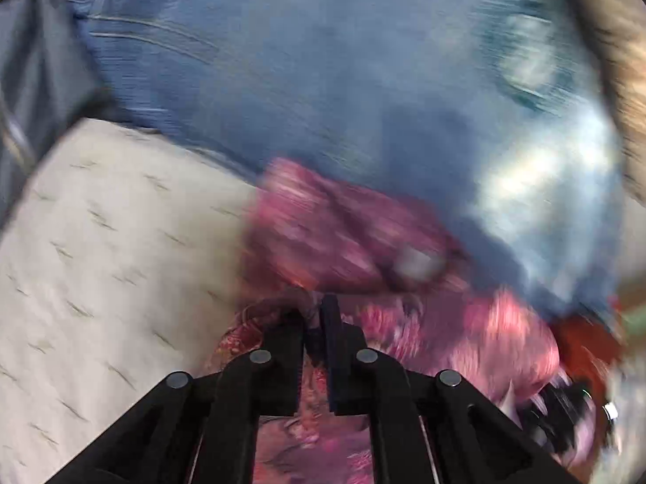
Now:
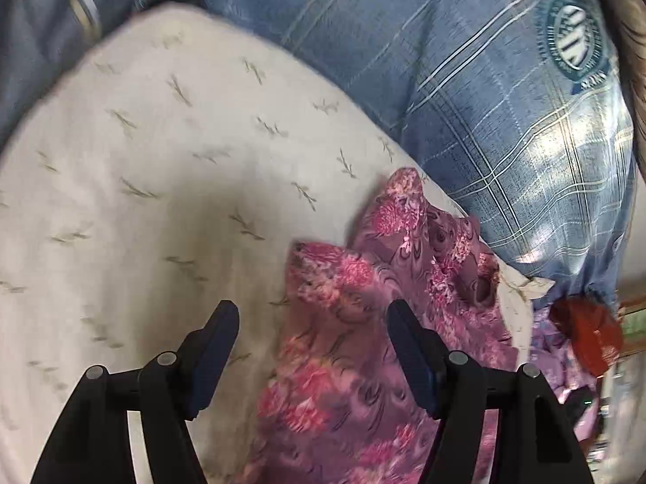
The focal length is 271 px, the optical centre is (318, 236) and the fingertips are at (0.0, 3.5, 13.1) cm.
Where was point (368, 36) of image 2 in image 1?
[273, 114]
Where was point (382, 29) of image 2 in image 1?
[287, 103]
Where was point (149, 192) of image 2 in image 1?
[88, 312]
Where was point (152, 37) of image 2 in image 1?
[71, 161]
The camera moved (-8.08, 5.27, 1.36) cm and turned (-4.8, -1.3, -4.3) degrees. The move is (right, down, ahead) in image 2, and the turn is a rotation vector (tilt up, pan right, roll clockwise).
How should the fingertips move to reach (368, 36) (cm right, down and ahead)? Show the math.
In image 1: (273, 114)
Lens distortion: too large to triangulate
Depth by eye ≈ 19.1 cm
Right of the camera ≈ 4.5 cm
Down from the camera ≈ -18.0 cm
Offset = (right, down, depth) - fingertips = (4.5, -18.0, 19.1) - (0.0, 3.5, 13.1) = (4.5, -21.5, 6.0) cm
Would closing now pinch that exact spot? no
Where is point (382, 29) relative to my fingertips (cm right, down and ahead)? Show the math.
In image 1: (287, 103)
Lens distortion: too large to triangulate
Depth by eye ≈ 18.4 cm
Right of the camera ≈ 5.8 cm
Down from the camera ≈ -18.5 cm
Offset = (right, down, depth) - fingertips = (5.8, -18.5, 18.4) - (0.0, 3.5, 13.1) = (5.8, -22.0, 5.3) cm
Would closing now pinch that exact spot? no
